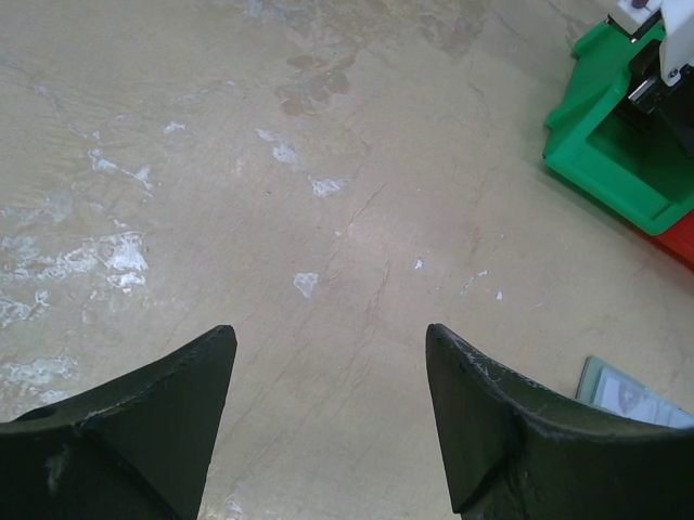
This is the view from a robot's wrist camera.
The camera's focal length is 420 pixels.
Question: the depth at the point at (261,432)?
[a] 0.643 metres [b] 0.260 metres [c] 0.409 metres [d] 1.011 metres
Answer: b

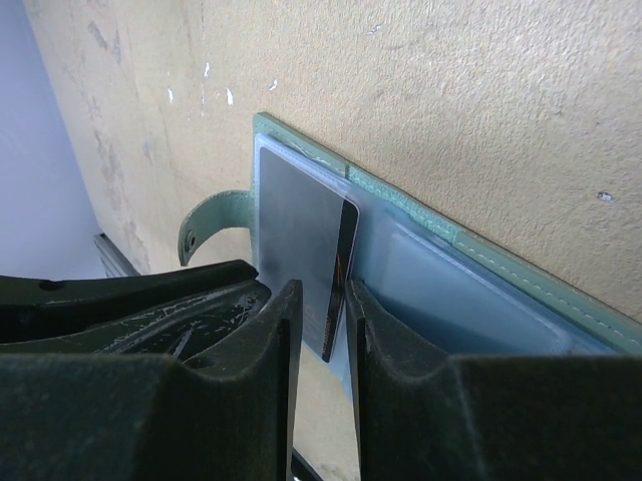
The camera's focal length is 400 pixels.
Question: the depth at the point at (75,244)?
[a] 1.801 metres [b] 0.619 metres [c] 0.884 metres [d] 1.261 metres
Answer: b

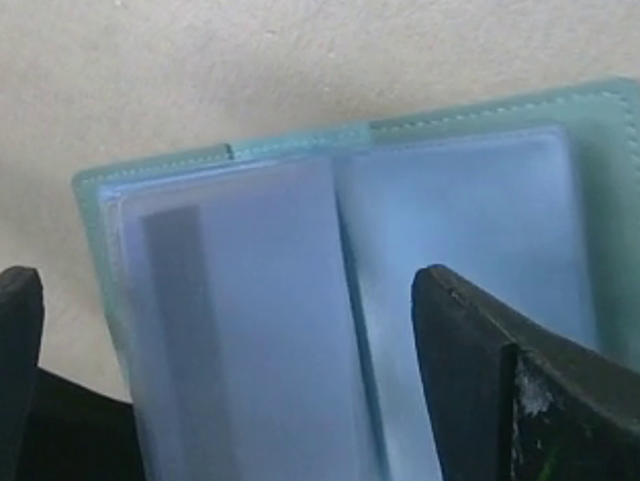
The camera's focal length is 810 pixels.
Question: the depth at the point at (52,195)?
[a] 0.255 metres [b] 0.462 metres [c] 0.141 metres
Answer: a

